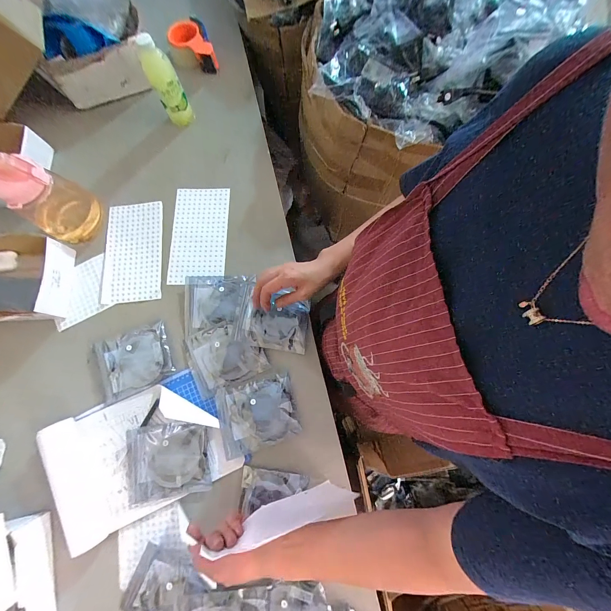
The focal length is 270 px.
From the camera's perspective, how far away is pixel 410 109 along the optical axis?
0.54m

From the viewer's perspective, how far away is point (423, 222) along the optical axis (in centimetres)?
25.2

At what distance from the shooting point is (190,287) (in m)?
0.59

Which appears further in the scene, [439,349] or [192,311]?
[192,311]

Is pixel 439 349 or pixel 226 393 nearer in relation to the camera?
pixel 439 349

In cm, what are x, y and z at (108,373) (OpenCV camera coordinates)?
(-39.8, 13.7, 55.2)

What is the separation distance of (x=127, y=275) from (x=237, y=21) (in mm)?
797

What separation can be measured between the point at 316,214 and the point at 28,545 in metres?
0.92

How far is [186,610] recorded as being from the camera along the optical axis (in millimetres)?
438

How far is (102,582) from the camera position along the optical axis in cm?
47.6

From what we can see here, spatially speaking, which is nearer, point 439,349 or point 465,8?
point 439,349

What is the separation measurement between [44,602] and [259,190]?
110.3cm

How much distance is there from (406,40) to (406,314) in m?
0.60

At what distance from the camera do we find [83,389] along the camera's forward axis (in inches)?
21.69

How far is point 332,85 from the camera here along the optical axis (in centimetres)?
54.8

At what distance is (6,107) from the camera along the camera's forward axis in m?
0.69

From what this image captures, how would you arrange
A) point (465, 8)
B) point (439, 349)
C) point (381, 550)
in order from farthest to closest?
point (465, 8)
point (381, 550)
point (439, 349)

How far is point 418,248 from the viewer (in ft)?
0.84

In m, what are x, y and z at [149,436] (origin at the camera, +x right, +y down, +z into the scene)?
(-0.296, 0.248, 0.518)

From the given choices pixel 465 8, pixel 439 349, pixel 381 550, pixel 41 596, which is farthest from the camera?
pixel 465 8

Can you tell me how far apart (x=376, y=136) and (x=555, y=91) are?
1.338 feet

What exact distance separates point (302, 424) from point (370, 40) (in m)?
0.80

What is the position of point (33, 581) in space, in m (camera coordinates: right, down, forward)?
(-0.441, 0.447, 0.442)
